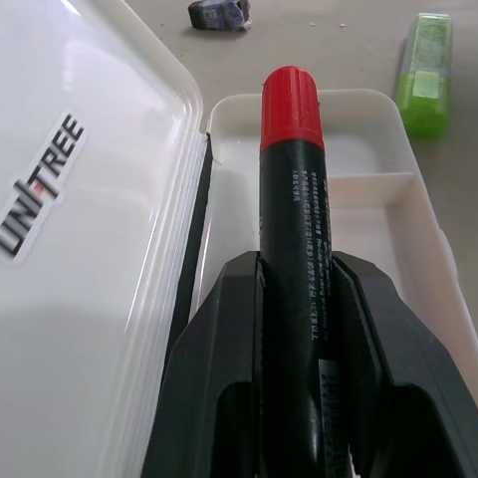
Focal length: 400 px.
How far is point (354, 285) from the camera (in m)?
0.078
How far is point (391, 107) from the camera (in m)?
0.177
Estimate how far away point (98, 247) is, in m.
0.113
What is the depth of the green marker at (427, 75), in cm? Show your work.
True span ≈ 2.4 cm
Edge pixels: (399, 74), (449, 76)
Apparent span = √((449 - 399)² + (76 - 74)²) = 50 px
Depth = focal length · true span / apparent span = 400 · 2.4 / 50 = 19.2 cm
